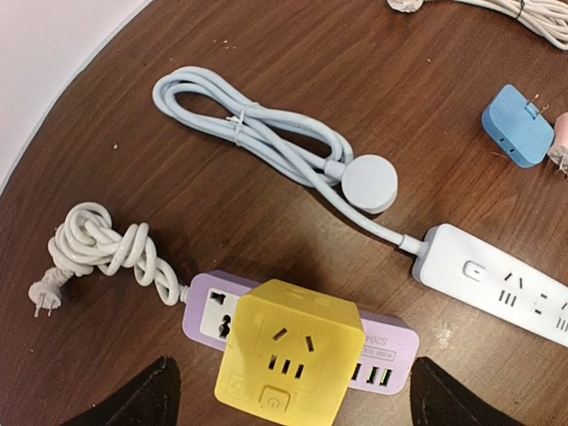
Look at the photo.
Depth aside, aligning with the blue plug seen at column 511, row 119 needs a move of 18.0 cm to the right and 8.5 cm up.
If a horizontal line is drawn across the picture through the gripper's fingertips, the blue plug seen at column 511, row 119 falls above it.
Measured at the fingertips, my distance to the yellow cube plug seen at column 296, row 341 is 3.0 cm.
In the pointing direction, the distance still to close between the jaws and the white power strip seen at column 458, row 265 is 8.8 cm.
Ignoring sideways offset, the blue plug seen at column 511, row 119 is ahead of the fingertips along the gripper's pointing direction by 14.9 cm.
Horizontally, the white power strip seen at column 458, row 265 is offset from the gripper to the right.
